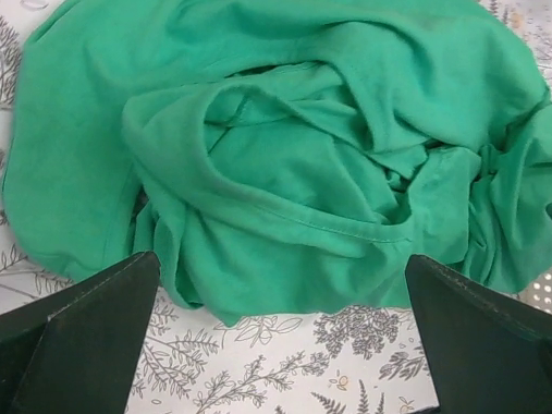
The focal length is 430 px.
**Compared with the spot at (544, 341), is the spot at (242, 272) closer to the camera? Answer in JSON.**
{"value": false}

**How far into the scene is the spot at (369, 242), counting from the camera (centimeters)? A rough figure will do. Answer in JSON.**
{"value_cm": 24}

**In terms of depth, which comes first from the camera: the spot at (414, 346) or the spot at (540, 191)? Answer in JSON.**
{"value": "spot at (540, 191)"}

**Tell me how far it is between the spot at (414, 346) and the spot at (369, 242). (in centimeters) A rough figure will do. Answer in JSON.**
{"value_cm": 16}

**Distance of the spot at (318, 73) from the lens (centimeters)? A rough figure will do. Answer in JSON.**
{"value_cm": 23}

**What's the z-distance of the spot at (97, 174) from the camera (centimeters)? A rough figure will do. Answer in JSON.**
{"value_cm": 22}

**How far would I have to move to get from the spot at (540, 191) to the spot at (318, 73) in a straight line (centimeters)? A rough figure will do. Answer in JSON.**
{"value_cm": 19}

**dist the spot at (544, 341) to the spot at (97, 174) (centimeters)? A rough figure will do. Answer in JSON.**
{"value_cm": 21}

